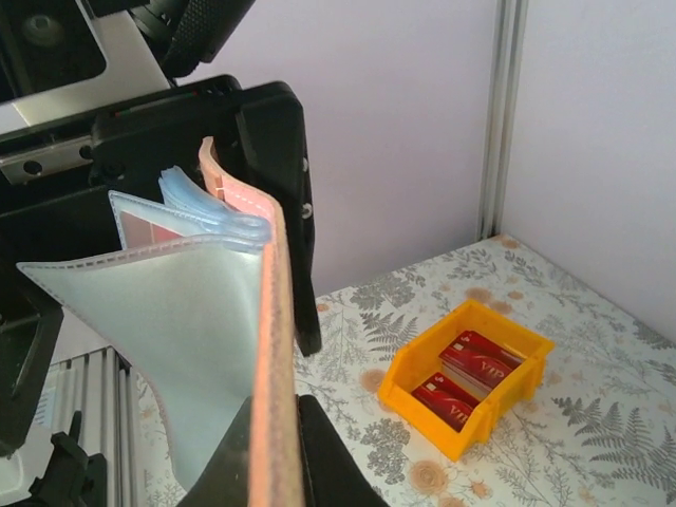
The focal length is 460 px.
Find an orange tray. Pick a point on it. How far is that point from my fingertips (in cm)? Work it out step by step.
Where the fingertips would meet: at (286, 418), depth ≈ 9.5 cm
Orange tray: at (416, 363), depth ≈ 58.2 cm
Forward = object depth − fingertip depth = 58.2 − 9.5 = 48.7 cm
Right of the fingertips ≈ 17.7 cm
Down from the fingertips ≈ 10.3 cm
Total distance = √(forward² + right² + down²) = √(48.7² + 17.7² + 10.3²) = 52.8 cm
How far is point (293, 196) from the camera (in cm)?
13.5
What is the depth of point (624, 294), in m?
0.645
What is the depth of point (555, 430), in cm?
52.6
